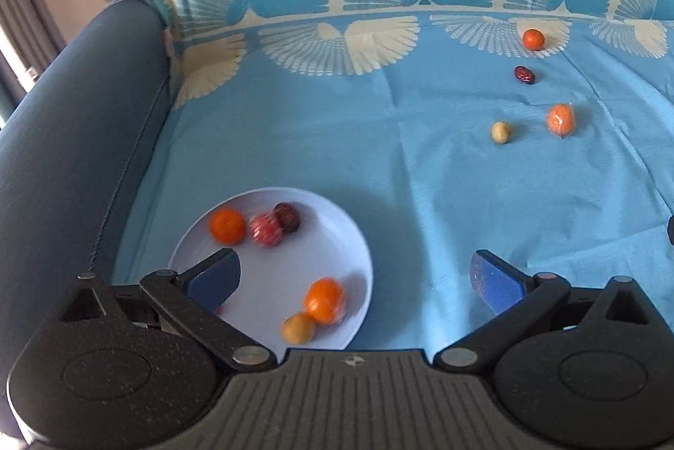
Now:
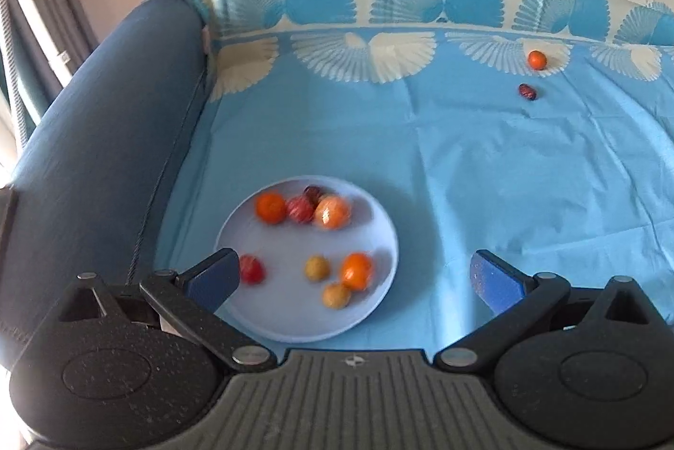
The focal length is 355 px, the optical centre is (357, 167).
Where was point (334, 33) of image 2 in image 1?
[305, 24]
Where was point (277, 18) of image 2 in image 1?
[241, 13]
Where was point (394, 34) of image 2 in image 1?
[371, 20]
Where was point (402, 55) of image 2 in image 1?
[381, 43]
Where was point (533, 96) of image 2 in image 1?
[531, 80]
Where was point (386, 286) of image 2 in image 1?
[360, 318]
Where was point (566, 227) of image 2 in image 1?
[578, 232]
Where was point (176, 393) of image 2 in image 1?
on the gripper
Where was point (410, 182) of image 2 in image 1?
[391, 187]
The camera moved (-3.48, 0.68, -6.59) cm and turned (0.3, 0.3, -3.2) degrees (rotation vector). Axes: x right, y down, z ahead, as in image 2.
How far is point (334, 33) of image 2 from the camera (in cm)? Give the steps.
Same point in image 1: (305, 24)
Lens distortion: too large to triangulate
Depth by eye ≈ 64.3 cm
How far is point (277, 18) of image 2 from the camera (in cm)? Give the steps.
Same point in image 1: (241, 13)
Lens distortion: too large to triangulate
Depth by eye ≈ 61.0 cm
